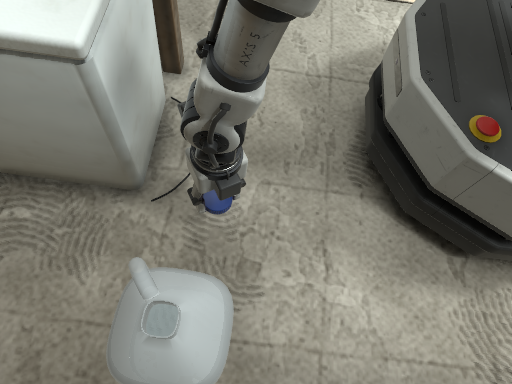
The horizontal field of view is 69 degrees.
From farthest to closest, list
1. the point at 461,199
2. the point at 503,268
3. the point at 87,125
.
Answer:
the point at 503,268
the point at 461,199
the point at 87,125

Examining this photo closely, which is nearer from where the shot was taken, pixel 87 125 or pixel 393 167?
pixel 87 125

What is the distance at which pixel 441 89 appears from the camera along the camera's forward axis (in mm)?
571

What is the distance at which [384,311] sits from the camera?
0.674m

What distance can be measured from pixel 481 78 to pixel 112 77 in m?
0.550

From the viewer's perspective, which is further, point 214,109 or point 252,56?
point 214,109

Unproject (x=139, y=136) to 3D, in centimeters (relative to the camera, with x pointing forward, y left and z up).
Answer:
(65.2, 20.3, 9.7)

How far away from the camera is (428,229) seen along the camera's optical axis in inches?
29.53

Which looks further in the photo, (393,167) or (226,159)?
(393,167)

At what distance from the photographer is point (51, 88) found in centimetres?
45.0

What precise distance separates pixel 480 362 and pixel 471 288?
128 mm

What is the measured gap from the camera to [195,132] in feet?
1.270

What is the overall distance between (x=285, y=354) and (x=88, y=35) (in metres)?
0.547

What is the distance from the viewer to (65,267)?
660mm

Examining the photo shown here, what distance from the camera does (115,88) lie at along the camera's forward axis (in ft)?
1.637

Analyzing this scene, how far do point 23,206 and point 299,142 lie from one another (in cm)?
55.7

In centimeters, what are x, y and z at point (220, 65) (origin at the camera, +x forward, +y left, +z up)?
(32.1, 3.0, 10.8)

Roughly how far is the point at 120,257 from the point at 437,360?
0.585 meters

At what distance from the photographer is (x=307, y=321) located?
657 millimetres

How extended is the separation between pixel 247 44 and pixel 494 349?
69.2 cm

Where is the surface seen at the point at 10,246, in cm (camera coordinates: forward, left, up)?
(66.7, 43.7, -9.7)

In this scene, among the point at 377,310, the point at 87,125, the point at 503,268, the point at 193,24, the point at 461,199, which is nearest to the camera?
the point at 87,125

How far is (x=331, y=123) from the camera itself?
2.760 ft
